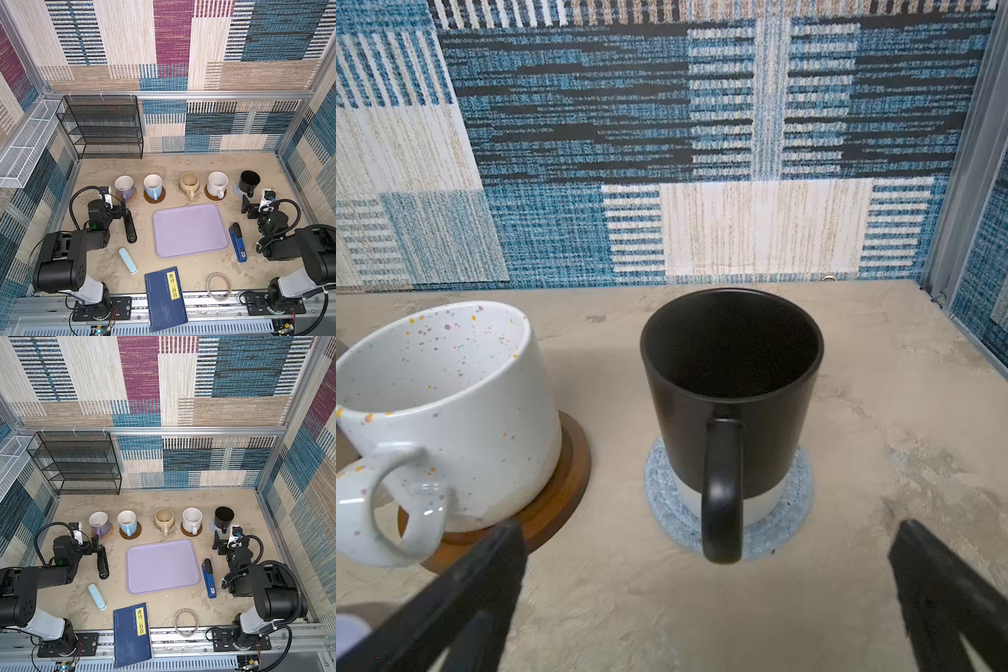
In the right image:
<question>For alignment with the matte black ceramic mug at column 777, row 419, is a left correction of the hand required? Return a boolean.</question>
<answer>false</answer>
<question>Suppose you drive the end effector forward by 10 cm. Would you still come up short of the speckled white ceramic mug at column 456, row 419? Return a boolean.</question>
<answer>false</answer>
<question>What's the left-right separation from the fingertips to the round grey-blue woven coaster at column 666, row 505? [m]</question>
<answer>0.023 m left, roughly.</answer>
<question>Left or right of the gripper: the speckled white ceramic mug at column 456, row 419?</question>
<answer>That's left.</answer>
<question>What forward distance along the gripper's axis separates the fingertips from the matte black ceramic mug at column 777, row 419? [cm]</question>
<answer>6.6 cm ahead.</answer>
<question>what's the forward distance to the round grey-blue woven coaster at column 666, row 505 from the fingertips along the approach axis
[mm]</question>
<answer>Approx. 97 mm.</answer>
